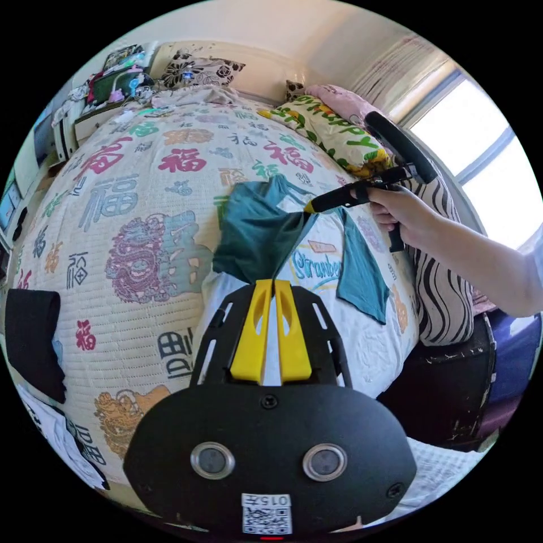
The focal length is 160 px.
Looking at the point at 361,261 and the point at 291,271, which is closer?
the point at 291,271

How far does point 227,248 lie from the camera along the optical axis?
27.3cm

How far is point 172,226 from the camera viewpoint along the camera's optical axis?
0.268m

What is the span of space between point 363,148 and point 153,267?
119.9 centimetres

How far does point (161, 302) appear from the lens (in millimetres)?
217

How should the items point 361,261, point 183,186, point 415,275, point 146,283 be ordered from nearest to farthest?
point 146,283, point 183,186, point 361,261, point 415,275

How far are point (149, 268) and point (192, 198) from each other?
0.616 feet

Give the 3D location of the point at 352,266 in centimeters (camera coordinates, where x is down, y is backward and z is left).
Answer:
(-3.2, -43.5, -22.6)

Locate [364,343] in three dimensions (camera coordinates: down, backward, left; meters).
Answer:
(0.172, -0.356, -0.234)

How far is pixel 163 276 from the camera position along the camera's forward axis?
0.757 ft

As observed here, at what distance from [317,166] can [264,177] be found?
1.293 feet

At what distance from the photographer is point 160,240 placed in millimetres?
248

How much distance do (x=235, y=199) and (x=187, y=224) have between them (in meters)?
0.127

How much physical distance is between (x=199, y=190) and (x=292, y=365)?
1.327 ft

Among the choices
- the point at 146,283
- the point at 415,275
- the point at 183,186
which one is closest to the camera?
the point at 146,283

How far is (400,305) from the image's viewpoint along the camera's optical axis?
514 millimetres

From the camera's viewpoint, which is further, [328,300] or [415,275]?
[415,275]

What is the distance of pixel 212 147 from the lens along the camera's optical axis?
16.08 inches

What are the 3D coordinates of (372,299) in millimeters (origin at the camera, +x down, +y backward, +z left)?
(69, -429, -297)

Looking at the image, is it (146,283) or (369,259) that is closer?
(146,283)

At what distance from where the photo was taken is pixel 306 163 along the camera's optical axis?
601 millimetres

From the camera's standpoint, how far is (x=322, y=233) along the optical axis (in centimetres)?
43.3

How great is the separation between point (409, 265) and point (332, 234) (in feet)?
2.257
